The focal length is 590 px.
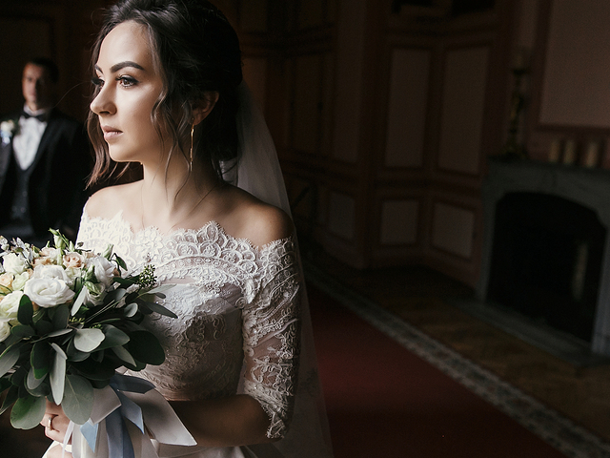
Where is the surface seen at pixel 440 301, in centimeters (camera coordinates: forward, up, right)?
(537, -66, 121)

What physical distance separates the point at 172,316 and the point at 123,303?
3.4 inches

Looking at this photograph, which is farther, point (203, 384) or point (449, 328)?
point (449, 328)

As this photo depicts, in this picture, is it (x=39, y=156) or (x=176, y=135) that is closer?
(x=176, y=135)

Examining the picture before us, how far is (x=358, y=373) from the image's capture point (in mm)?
3832

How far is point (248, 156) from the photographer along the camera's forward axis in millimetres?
1518

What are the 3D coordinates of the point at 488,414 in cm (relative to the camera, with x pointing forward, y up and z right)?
(339, -105, 103)

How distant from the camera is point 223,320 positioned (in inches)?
48.1

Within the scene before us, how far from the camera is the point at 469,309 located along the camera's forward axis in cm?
513

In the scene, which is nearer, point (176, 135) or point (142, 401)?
point (142, 401)

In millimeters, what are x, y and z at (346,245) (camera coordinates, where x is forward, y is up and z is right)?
(6726, -190, 464)

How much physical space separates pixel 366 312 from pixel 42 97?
2991 mm

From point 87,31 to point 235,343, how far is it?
263 inches

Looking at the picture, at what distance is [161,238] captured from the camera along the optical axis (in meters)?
1.29

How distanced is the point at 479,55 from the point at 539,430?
3.70 metres

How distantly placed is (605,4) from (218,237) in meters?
4.35

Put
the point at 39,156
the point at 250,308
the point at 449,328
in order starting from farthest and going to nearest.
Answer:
the point at 449,328
the point at 39,156
the point at 250,308

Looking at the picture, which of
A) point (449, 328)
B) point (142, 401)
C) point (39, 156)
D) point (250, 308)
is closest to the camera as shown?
point (142, 401)

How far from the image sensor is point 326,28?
6936 mm

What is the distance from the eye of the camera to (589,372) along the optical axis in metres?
4.03

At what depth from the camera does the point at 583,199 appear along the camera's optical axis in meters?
4.49

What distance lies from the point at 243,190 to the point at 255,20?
7.25 m

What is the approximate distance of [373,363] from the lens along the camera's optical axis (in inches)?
158
